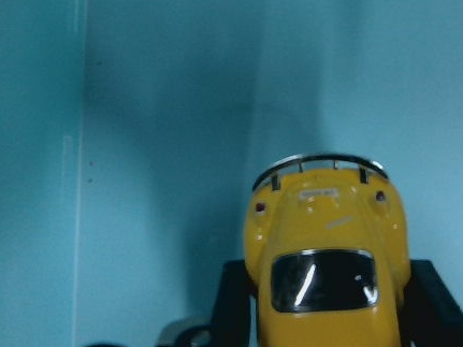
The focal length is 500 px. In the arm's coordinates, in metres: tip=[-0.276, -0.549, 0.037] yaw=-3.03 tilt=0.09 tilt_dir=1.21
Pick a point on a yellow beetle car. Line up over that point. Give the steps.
Yellow beetle car: at (327, 259)
Going straight down, the gripper lands at: (325, 243)
Offset right in the image ≈ -0.001 m
Offset up in the image ≈ 0.028 m, ignoring height (the point only appears below the landing spot because of the viewpoint)
Image right, in the arm's axes = (cos(yaw), sin(yaw)) = (cos(-3.03), sin(-3.03)) = (-0.994, -0.111)
Image up, in the arm's axes = (-sin(yaw), cos(yaw)) = (0.111, -0.994)
Move = offset right · image right + offset up · image up = -0.001 · (-0.994, -0.111) + 0.028 · (0.111, -0.994) = (0.004, -0.028) m
Target = tip + move = (-0.276, -0.549) + (0.004, -0.028) = (-0.272, -0.577) m
Length of the move = √(0.004² + (-0.028)²) = 0.028 m
Lined up before moving (within 0.02 m)? 0.028 ≥ 0.02, so no
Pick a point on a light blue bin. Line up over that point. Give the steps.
Light blue bin: at (170, 23)
Going straight down, the gripper lands at: (325, 243)
Offset right in the image ≈ -0.056 m
Offset up in the image ≈ 0.087 m
Image right, in the arm's axes = (cos(yaw), sin(yaw)) = (cos(-3.03), sin(-3.03)) = (-0.994, -0.111)
Image up, in the arm's axes = (-sin(yaw), cos(yaw)) = (0.111, -0.994)
Move = offset right · image right + offset up · image up = -0.056 · (-0.994, -0.111) + 0.087 · (0.111, -0.994) = (0.065, -0.080) m
Target = tip + move = (-0.276, -0.549) + (0.065, -0.080) = (-0.211, -0.629) m
Length of the move = √(0.065² + (-0.080)²) = 0.103 m
Lined up before moving (within 0.02 m)? 0.103 ≥ 0.02, so no
